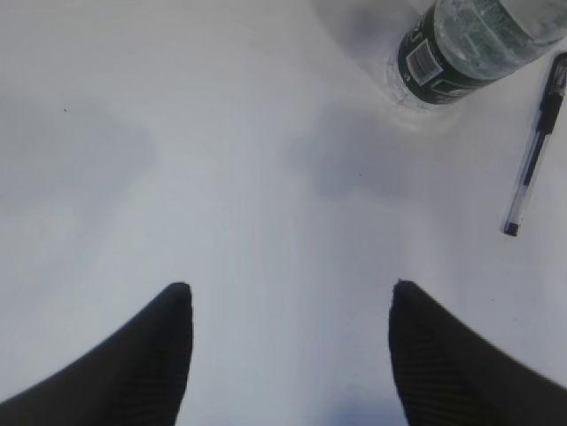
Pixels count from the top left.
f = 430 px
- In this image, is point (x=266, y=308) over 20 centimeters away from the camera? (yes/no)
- Yes
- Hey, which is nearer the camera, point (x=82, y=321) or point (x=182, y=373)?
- Point (x=182, y=373)
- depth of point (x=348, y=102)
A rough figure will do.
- 32 centimeters
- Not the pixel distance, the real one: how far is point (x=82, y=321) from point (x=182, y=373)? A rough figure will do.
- 21 centimeters
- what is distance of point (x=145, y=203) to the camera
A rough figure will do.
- 30 centimeters
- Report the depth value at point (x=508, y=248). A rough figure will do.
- 33 centimeters
